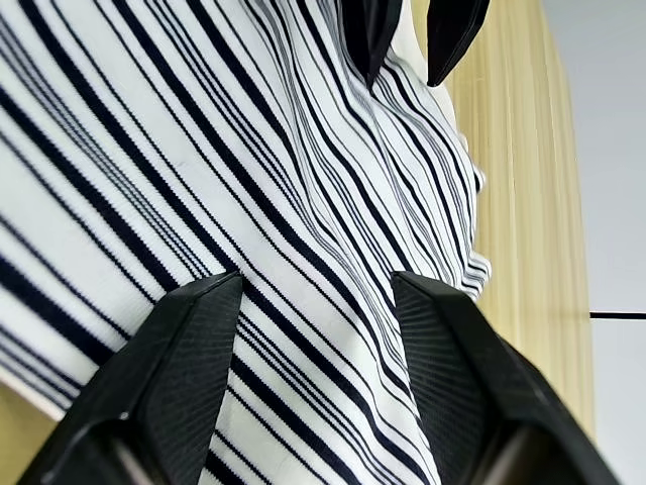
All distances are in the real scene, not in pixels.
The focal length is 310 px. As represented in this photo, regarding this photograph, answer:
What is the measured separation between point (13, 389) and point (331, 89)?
14.5cm

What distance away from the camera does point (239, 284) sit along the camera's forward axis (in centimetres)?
9.6

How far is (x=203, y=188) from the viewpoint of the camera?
0.10 metres

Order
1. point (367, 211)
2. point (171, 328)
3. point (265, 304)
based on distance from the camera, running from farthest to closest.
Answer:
point (367, 211) → point (265, 304) → point (171, 328)

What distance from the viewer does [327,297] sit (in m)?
0.12

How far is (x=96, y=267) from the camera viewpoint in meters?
0.07

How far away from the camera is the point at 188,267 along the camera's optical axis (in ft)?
0.30

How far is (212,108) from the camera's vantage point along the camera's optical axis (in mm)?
100

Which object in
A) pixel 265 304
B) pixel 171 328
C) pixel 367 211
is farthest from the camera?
pixel 367 211

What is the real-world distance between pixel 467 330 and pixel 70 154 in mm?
99

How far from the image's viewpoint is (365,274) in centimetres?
13.6

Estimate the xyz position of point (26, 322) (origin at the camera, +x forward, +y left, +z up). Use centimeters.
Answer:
(6.5, 6.4, -1.3)

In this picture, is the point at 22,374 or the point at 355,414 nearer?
the point at 22,374

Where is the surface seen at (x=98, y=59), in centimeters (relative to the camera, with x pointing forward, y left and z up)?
(7.9, 5.9, 5.3)

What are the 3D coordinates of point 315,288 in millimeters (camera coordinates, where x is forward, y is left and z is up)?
(114, 3, -11)

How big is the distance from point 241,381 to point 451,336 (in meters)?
0.07

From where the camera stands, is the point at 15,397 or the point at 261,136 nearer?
the point at 15,397

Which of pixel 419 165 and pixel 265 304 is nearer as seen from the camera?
pixel 265 304

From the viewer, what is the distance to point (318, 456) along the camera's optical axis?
0.10 m

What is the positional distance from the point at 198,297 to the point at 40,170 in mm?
46

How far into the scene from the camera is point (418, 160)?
0.19 meters

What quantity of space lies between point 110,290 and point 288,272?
0.172 ft
